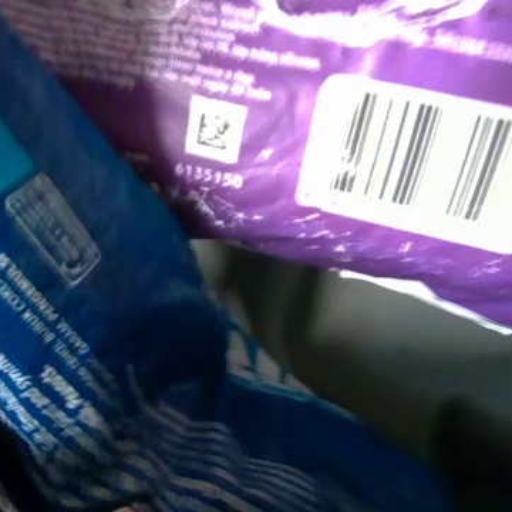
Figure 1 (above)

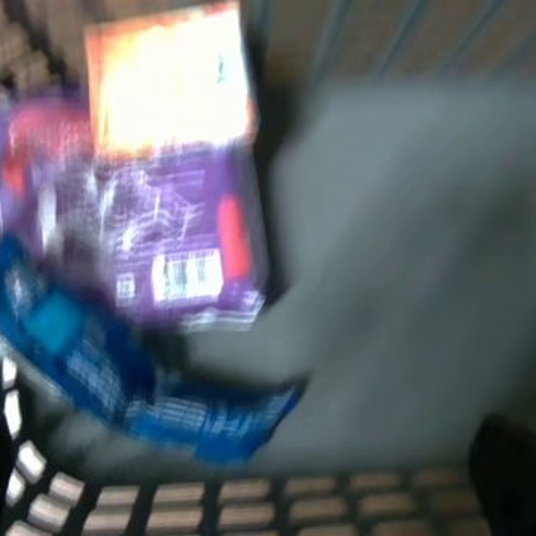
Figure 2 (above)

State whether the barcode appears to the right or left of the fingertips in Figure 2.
left
